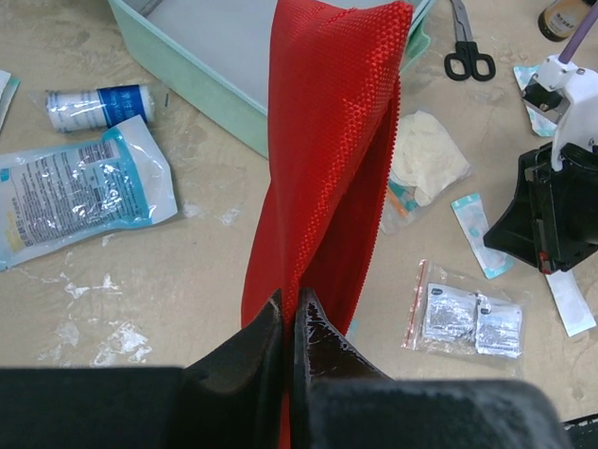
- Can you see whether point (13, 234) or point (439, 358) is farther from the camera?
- Point (439, 358).
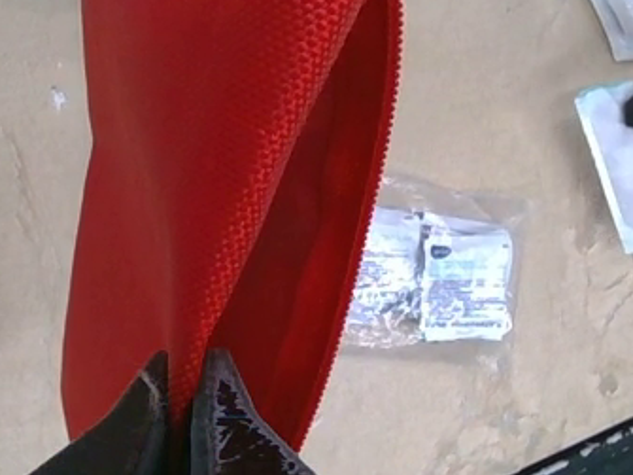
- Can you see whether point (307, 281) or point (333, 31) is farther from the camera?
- Point (307, 281).
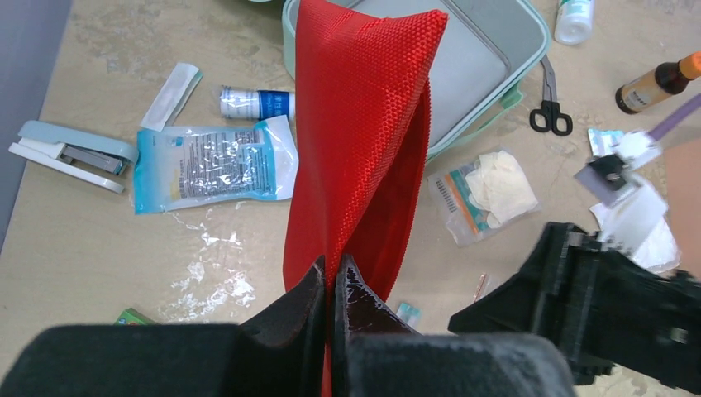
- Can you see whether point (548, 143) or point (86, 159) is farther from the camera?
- Point (548, 143).
